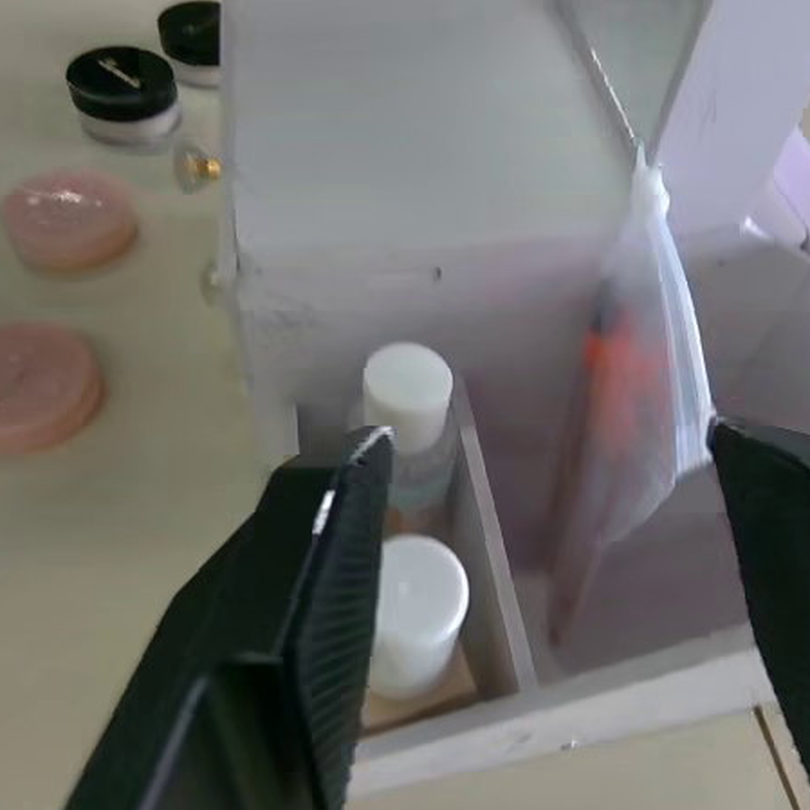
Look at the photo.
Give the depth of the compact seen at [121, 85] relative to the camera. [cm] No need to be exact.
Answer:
about 36 cm
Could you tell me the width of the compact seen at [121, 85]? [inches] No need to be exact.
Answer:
about 2 in
